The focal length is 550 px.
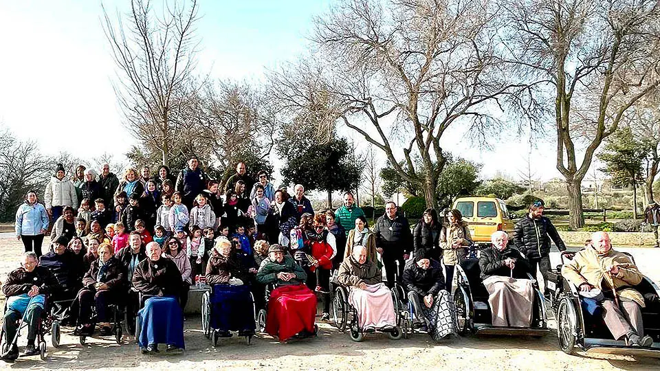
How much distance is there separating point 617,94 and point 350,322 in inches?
714

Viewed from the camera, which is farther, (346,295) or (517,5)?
(517,5)

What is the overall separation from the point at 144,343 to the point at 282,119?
1902 cm

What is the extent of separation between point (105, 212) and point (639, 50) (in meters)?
17.9

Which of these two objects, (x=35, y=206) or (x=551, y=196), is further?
(x=551, y=196)

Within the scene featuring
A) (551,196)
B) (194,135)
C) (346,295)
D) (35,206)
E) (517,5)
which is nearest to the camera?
(346,295)

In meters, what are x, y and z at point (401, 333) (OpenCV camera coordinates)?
(0.80, 1.65, 6.18)

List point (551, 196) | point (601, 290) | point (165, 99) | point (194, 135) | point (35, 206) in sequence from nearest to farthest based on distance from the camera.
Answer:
point (601, 290) < point (35, 206) < point (165, 99) < point (194, 135) < point (551, 196)

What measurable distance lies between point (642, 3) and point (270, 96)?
45.5ft

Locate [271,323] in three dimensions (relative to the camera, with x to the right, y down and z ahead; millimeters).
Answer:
(-649, 1548, 6191)

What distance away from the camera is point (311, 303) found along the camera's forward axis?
20.1 feet

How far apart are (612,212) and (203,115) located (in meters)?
21.1

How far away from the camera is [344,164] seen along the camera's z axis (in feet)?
88.3

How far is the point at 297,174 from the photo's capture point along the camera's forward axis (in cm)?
2648

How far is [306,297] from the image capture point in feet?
20.2

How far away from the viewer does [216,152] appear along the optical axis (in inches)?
1067

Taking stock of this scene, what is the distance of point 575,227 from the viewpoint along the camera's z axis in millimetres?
20859

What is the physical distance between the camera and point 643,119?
23734mm

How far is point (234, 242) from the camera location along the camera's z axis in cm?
695

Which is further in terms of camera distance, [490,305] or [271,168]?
[271,168]

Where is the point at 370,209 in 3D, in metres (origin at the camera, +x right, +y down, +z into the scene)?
(2.05, 1.25, 28.27)

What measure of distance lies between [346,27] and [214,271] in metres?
15.8

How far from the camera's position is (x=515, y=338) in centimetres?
615
